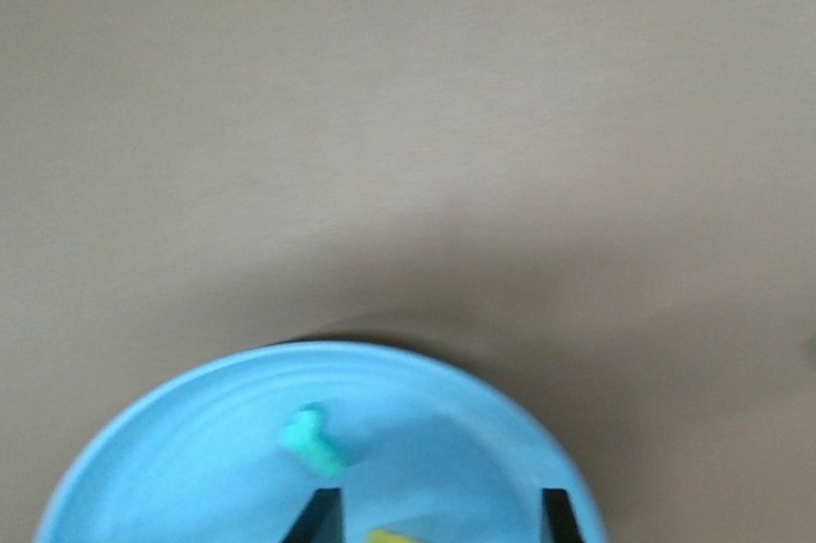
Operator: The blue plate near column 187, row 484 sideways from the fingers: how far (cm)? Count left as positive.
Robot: 9.4
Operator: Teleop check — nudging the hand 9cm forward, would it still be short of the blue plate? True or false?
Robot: False
